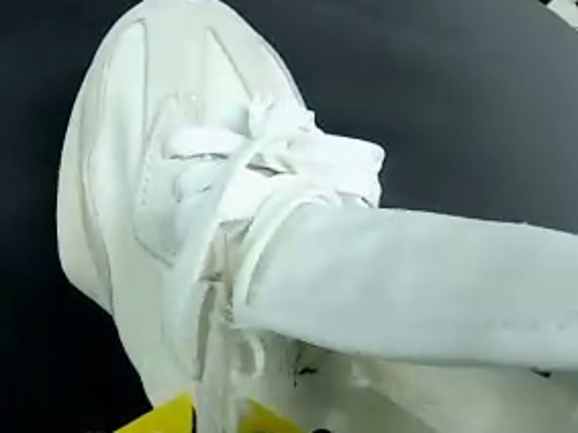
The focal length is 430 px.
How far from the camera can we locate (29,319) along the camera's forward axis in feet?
0.525

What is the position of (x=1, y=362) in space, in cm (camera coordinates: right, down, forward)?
(-12.2, 6.4, 14.9)

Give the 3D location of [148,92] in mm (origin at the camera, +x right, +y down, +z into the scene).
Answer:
(-42, -38, 123)

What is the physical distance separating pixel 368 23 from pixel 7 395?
13.19 inches

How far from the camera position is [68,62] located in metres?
0.205

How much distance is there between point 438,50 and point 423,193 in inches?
5.78

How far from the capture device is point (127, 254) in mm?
117

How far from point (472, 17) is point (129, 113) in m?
0.402

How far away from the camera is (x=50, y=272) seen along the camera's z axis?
17.0 centimetres

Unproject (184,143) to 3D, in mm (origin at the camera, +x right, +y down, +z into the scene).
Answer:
(-28, -20, 116)

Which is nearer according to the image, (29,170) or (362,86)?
(29,170)

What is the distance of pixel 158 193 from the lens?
0.375ft

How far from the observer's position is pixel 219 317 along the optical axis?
103 millimetres

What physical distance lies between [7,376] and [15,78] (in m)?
0.156

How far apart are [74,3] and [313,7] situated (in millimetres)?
167

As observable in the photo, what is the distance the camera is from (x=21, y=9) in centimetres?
20.4

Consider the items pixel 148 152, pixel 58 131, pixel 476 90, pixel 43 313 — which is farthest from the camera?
pixel 476 90

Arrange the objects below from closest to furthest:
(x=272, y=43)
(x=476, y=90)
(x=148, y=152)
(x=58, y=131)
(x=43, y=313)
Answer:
(x=148, y=152) < (x=43, y=313) < (x=58, y=131) < (x=272, y=43) < (x=476, y=90)

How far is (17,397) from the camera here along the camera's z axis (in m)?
0.147

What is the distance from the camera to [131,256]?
0.383ft

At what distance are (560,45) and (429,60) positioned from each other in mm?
336

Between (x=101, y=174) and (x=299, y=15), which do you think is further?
(x=299, y=15)

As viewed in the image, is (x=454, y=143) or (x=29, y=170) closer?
(x=29, y=170)
